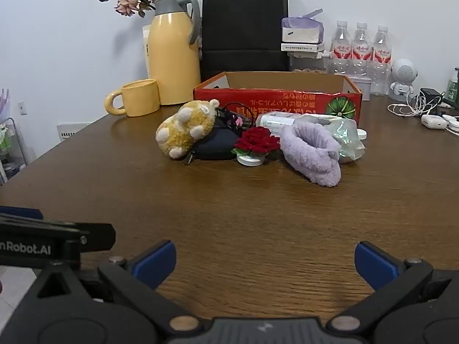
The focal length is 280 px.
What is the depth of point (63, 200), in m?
0.306
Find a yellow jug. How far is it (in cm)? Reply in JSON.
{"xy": [173, 56], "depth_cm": 60.3}
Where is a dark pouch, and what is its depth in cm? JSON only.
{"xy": [214, 144], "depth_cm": 38.3}
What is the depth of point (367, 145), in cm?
43.6
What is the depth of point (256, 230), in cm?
26.5
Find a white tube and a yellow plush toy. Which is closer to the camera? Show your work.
White tube: at (276, 120), depth ≈ 40.8 cm
Yellow plush toy: at (186, 130), depth ≈ 36.3 cm
Comparison: 36.3 < 40.8
Closer to the camera: yellow plush toy
